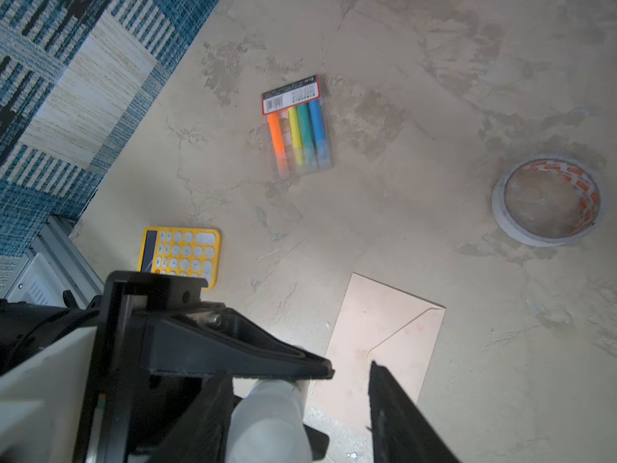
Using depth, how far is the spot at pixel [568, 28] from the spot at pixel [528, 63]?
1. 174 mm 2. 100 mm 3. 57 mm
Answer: 3
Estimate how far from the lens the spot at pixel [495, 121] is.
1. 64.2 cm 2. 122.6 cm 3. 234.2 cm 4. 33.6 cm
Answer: 4
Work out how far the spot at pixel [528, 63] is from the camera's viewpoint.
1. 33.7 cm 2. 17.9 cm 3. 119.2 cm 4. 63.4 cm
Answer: 1
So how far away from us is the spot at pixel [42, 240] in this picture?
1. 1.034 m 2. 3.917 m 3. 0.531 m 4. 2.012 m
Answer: 3
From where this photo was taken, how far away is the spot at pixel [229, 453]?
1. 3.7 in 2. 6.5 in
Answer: 1
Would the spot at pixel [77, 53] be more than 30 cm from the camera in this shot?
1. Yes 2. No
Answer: 1
